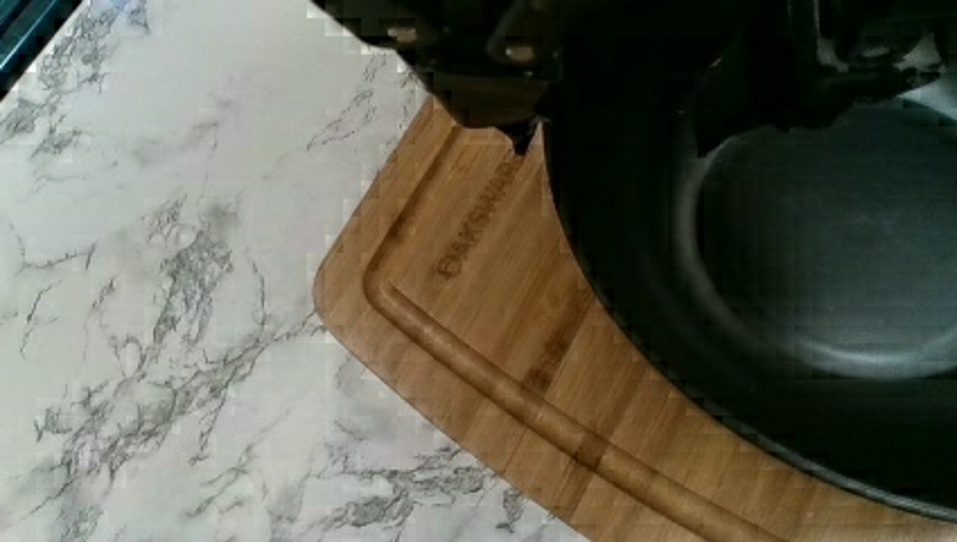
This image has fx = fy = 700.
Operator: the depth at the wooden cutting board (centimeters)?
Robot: Approximately 21.9 centimeters.
